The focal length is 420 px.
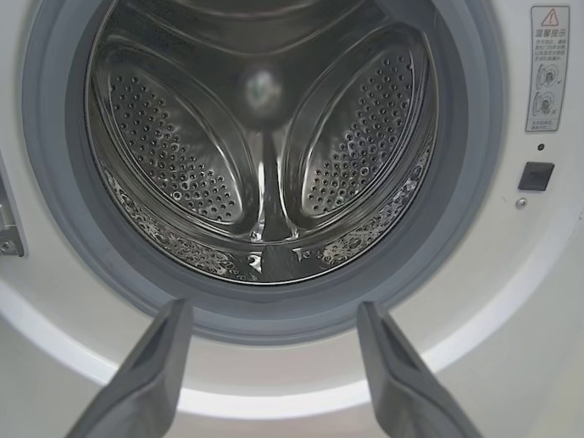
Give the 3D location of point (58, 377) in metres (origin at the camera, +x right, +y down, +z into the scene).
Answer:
(-0.187, 0.127, 0.313)

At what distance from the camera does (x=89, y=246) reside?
0.947 feet

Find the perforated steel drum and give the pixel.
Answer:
[264, 117]

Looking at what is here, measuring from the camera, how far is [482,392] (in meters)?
0.354

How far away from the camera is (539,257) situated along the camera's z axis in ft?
0.997

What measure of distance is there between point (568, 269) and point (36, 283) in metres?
0.387

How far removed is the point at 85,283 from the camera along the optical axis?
0.300 meters

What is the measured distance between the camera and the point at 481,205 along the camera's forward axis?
0.293m

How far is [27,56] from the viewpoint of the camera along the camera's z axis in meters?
0.240

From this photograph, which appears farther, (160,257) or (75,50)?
(160,257)

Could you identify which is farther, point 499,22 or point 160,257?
point 160,257

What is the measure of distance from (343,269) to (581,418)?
657 millimetres

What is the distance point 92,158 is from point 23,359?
0.165 m

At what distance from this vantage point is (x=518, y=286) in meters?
0.311

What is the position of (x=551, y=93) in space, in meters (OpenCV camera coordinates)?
(0.157, -0.075, 0.262)

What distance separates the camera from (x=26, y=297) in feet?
0.976

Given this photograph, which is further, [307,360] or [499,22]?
[307,360]

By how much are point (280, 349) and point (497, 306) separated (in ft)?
0.577
